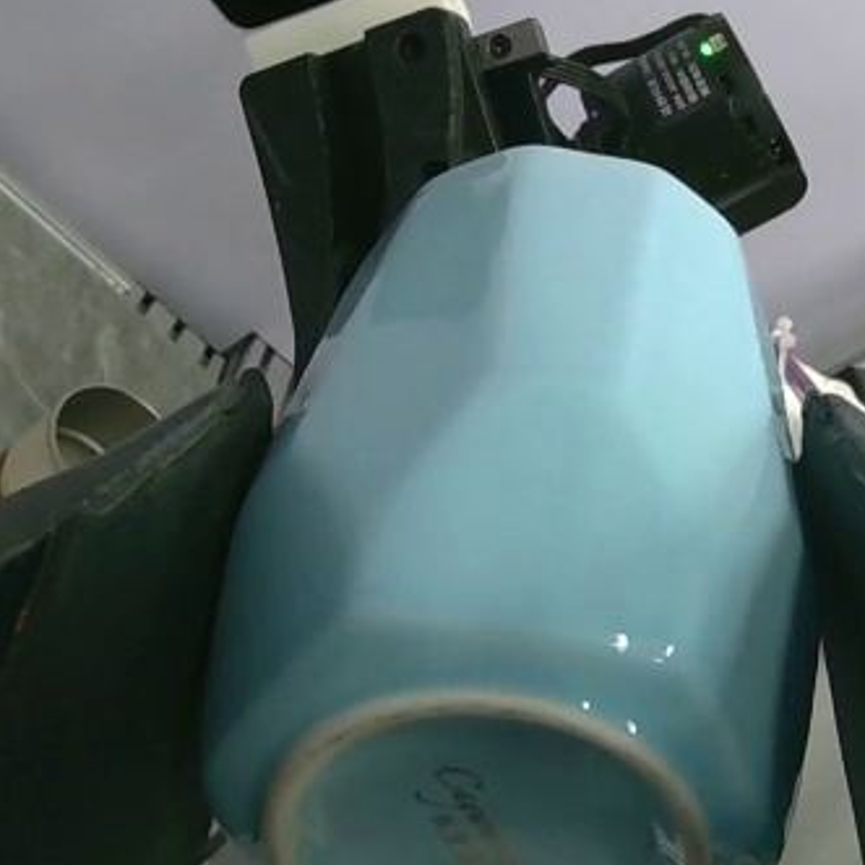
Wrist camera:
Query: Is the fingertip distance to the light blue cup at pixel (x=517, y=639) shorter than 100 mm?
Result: Yes
